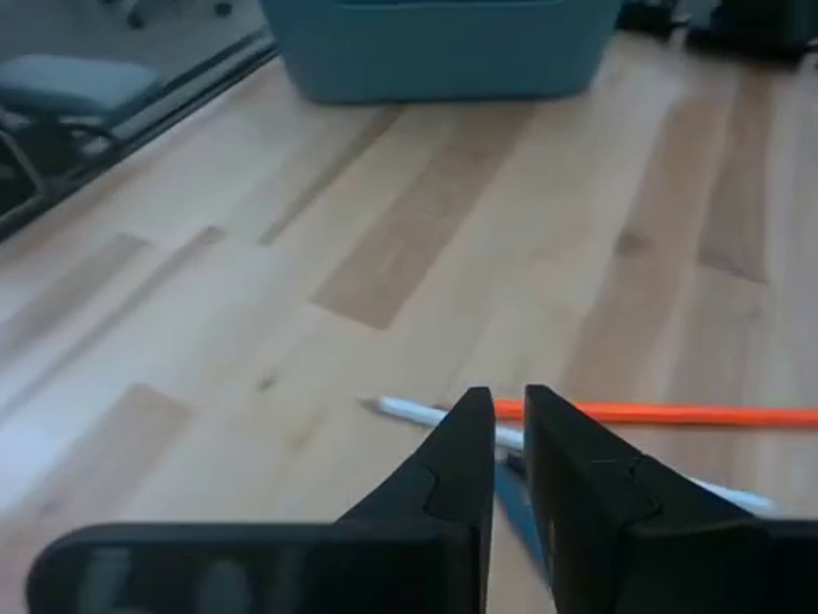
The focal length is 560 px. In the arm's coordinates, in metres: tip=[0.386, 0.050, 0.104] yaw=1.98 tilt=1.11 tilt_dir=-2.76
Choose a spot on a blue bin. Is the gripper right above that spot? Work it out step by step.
Blue bin: at (445, 41)
Going straight down, the gripper lands at: (465, 590)
Offset right in the picture ≈ -0.014 m
Offset up in the picture ≈ 0.328 m
Picture right, in the arm's axes = (cos(yaw), sin(yaw)) = (cos(1.98), sin(1.98)) = (-0.398, 0.917)
Picture up, in the arm's axes = (-sin(yaw), cos(yaw)) = (-0.917, -0.398)
Move = offset right * picture right + offset up * picture up = -0.014 * (-0.398, 0.917) + 0.328 * (-0.917, -0.398) = (-0.295, -0.143) m
Goal = tip + move = (0.386, 0.050) + (-0.295, -0.143) = (0.091, -0.093) m
Length of the move = sqrt((-0.295)^2 + (-0.143)^2) = 0.328 m
Lined up (within 0.02 m)? 0.328 >= 0.02, so no
